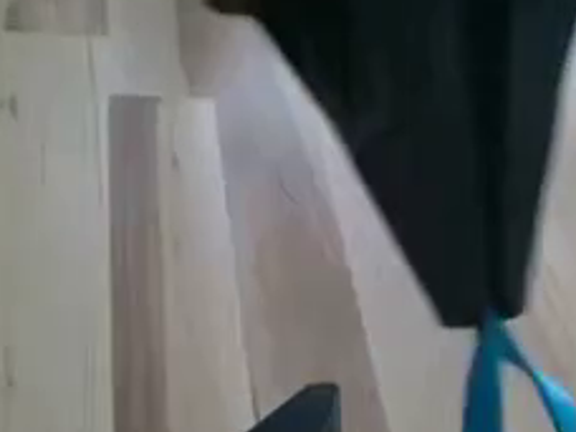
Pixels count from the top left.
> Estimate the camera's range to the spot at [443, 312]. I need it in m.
0.135
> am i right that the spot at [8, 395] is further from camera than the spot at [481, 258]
Yes.
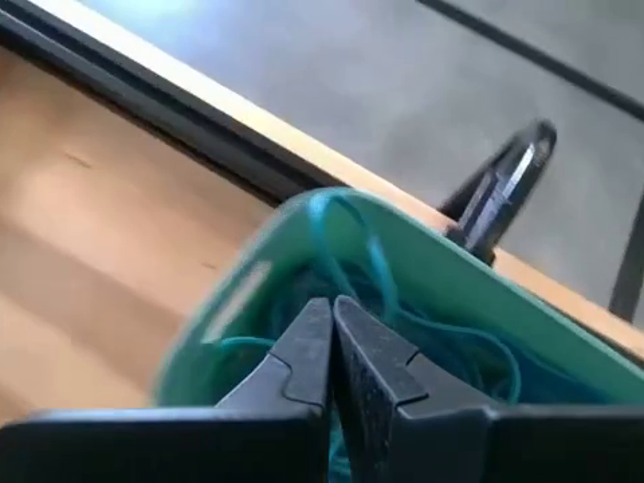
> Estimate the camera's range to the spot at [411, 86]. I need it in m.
1.360
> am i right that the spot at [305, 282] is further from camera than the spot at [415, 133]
No.
